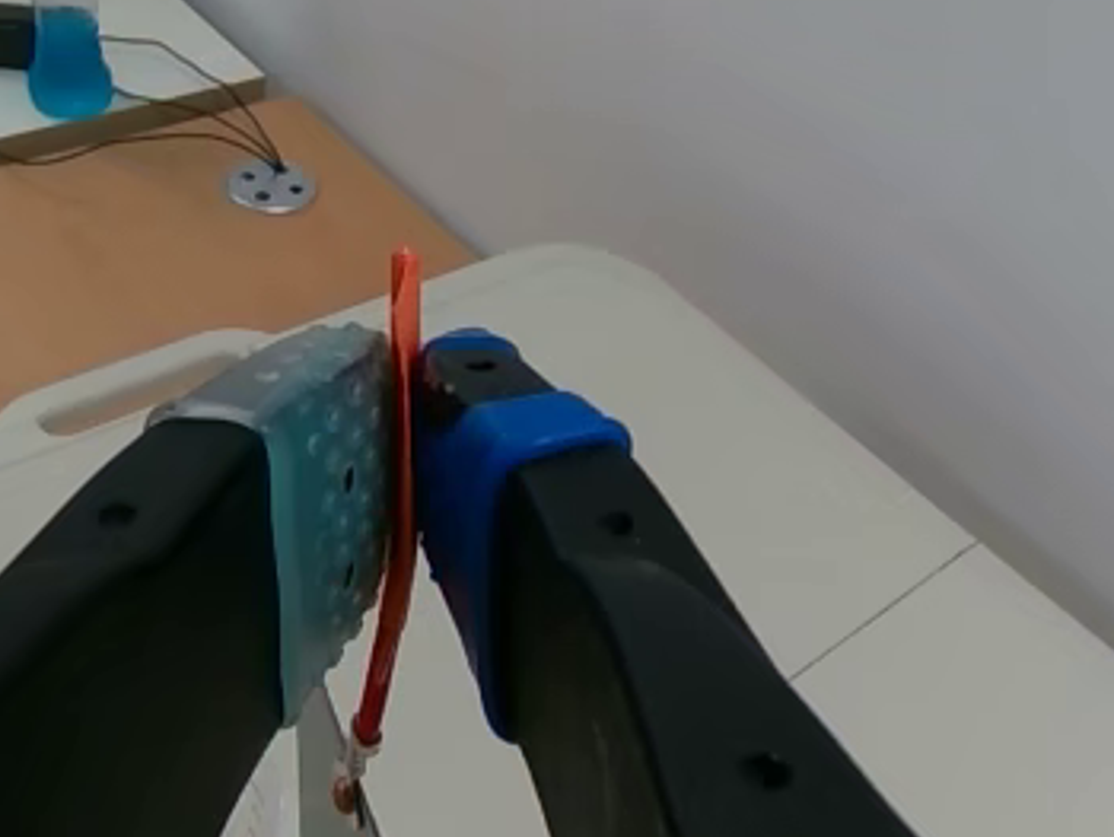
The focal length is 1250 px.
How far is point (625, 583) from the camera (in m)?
0.083
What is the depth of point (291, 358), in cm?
11.6
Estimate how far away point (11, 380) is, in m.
0.835
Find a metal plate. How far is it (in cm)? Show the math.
Location: (262, 189)
Edge pixels: (227, 185), (315, 193)
Span in pixels = √((315 - 227)² + (193 - 185)²) = 88 px
Actual span ≈ 7.3 cm
Distance = focal length · actual span / span in pixels = 1250 · 7.3 / 88 = 103.7 cm
